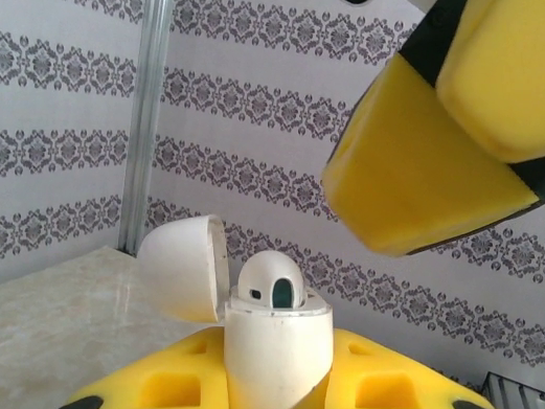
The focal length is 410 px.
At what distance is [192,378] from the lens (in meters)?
0.070

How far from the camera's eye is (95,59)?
70.1cm

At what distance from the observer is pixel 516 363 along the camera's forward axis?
2.114ft

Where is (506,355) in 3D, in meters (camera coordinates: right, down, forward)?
(0.373, 0.240, 0.648)

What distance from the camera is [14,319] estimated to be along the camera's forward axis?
0.559 meters

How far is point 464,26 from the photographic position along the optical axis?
6.1 centimetres

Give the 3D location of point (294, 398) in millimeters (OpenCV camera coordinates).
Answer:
(4, 32, 67)

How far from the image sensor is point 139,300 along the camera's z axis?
0.670 m

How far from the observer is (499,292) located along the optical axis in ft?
2.095

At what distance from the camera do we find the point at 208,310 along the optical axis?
0.237ft

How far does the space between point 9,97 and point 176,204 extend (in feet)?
1.161

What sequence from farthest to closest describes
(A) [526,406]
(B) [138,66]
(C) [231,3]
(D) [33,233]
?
(B) [138,66] > (C) [231,3] > (D) [33,233] > (A) [526,406]

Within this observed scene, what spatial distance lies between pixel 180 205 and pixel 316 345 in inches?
31.57

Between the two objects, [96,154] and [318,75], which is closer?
[318,75]

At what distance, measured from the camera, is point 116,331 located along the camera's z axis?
1.907ft

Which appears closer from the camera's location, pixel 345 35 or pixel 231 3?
pixel 345 35

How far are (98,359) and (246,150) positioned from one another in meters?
0.424

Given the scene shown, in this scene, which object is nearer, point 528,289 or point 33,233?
point 528,289

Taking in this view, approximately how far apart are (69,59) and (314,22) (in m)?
0.403

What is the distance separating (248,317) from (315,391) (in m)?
0.017

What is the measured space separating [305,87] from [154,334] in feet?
1.520

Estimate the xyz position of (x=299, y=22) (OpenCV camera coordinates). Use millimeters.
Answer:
(46, -306, 690)

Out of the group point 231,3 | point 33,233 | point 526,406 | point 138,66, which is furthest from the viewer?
point 138,66
